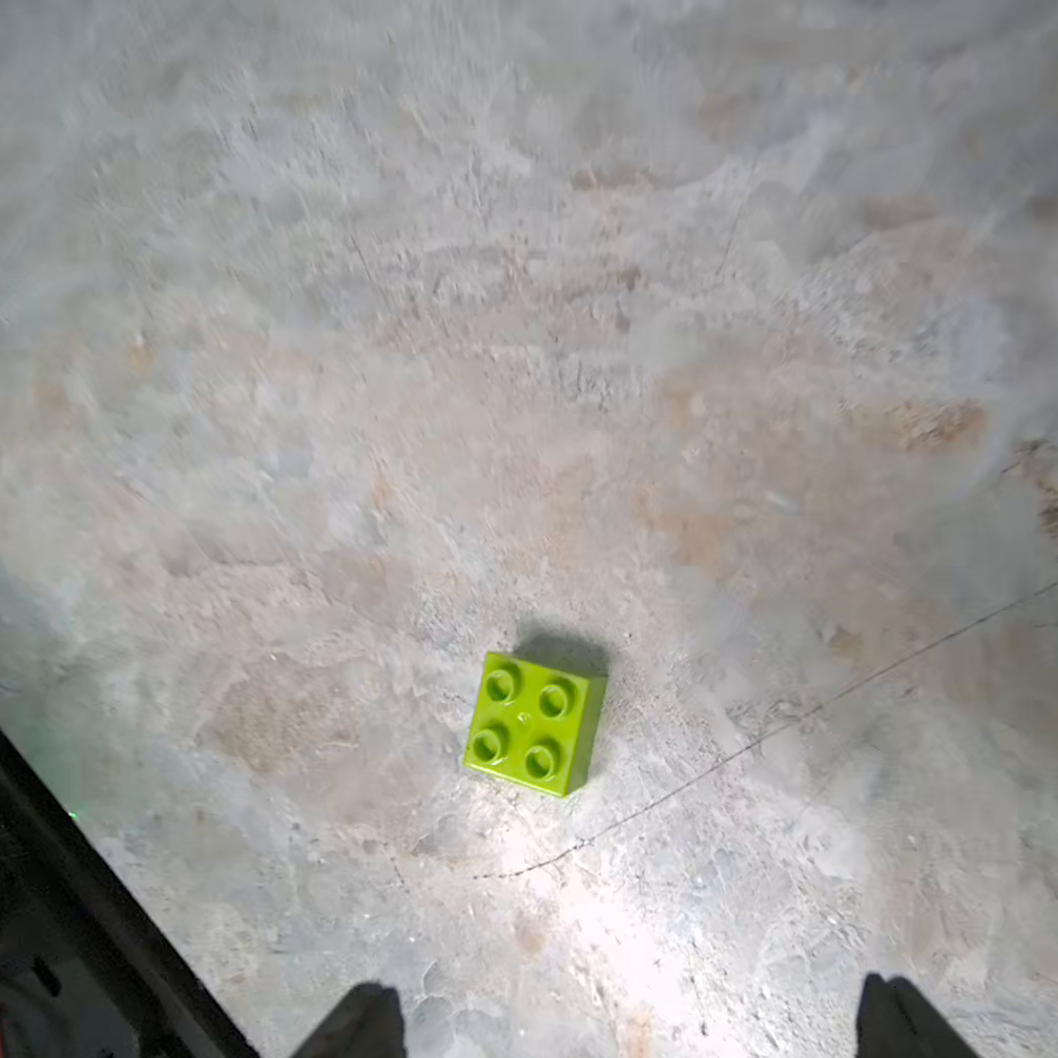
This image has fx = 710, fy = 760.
Not the length, the width: how wide is the loose lime green brick? 35 mm.
Camera-to-counter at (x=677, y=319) range? 211 mm.
